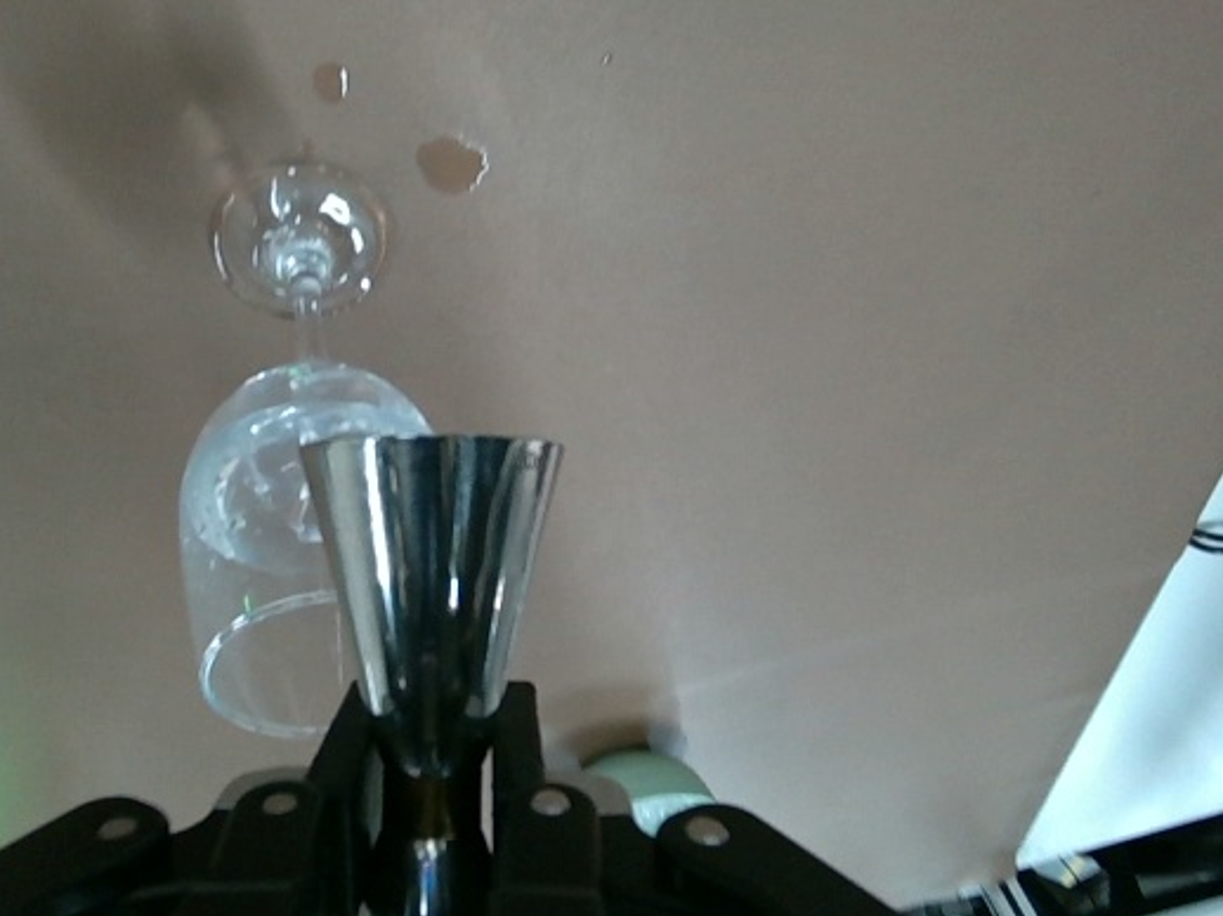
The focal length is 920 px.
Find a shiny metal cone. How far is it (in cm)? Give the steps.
Pixel: (433, 515)
Edges: (432, 437), (432, 775)
Size in pixels = 775 - 437 = 338 px
True size ≈ 5.0 cm
Depth = focal length · true size / size in pixels = 920 · 5.0 / 338 = 13.6 cm
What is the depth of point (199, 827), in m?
0.120
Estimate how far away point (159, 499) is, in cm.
44.4
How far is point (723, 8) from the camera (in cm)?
33.0
